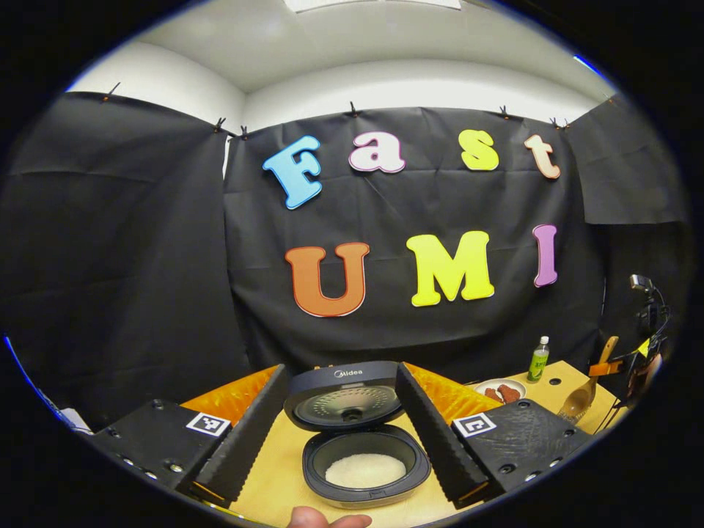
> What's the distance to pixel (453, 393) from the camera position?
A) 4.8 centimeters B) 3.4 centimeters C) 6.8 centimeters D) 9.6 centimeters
D)
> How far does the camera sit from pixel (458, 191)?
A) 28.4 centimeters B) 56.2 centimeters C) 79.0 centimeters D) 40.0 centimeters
C)
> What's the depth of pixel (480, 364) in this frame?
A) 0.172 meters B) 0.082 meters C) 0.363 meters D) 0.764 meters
D)
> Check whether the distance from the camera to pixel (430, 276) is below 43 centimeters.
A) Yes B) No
B)
